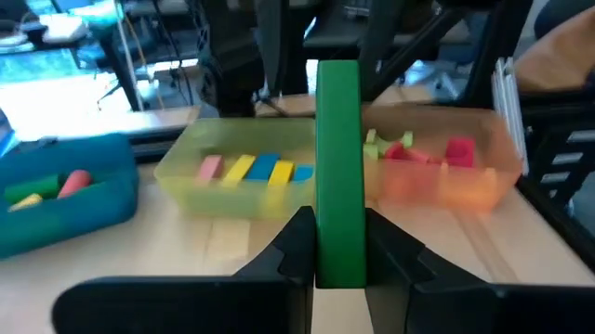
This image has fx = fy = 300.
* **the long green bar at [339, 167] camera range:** 9.6 cm
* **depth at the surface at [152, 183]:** 43.1 cm
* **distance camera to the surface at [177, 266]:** 31.9 cm
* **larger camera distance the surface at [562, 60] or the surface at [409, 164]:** the surface at [562, 60]
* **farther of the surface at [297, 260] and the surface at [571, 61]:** the surface at [571, 61]
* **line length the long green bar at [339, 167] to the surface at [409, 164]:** 24.7 cm
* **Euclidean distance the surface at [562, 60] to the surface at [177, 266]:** 118.7 cm
